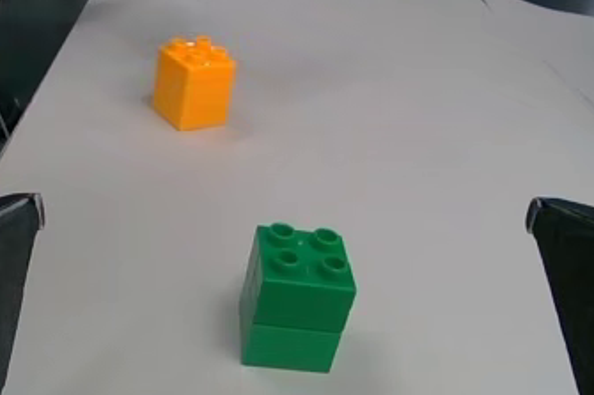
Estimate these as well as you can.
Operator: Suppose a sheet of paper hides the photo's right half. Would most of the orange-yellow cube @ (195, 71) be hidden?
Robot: no
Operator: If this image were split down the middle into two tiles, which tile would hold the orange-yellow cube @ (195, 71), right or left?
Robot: left
